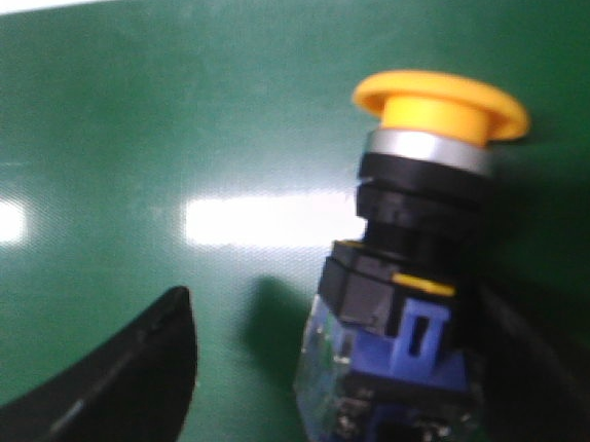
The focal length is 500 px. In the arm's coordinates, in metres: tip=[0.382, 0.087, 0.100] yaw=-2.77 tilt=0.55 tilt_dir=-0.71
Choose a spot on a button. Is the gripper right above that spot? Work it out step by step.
Button: at (411, 278)
Where the gripper would land: (338, 322)
Gap right in the image ≈ 0.021 m
Gap up in the image ≈ 0.011 m
Image right, in the arm's axes = (cos(yaw), sin(yaw)) = (cos(-2.77), sin(-2.77)) = (-0.932, -0.363)
Image up, in the arm's axes = (-sin(yaw), cos(yaw)) = (0.363, -0.932)
Move = gap right * image right + gap up * image up = 0.021 * (-0.932, -0.363) + 0.011 * (0.363, -0.932) = (-0.016, -0.018) m
Target = tip + move = (0.382, 0.087) + (-0.016, -0.018) = (0.366, 0.069) m
Length of the move = sqrt((-0.016)^2 + (-0.018)^2) = 0.024 m
Lined up (within 0.02 m)? 0.024 >= 0.02, so no
